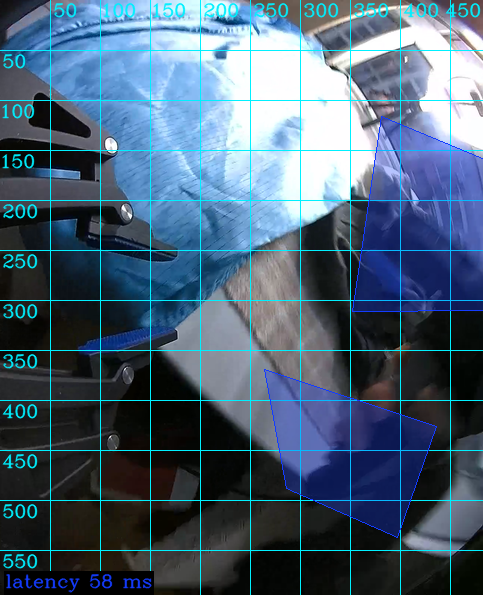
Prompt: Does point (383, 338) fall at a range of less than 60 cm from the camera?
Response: yes

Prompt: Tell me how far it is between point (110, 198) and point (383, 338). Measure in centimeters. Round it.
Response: about 32 cm

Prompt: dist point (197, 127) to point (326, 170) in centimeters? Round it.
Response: about 16 cm

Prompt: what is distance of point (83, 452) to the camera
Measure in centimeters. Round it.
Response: about 5 cm

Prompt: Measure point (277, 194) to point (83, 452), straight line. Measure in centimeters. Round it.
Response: about 21 cm

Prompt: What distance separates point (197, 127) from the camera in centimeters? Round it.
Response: about 15 cm

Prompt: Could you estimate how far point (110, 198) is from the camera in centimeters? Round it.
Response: about 6 cm

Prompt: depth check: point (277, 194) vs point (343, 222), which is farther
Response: point (343, 222)

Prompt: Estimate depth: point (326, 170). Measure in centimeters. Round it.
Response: about 23 cm

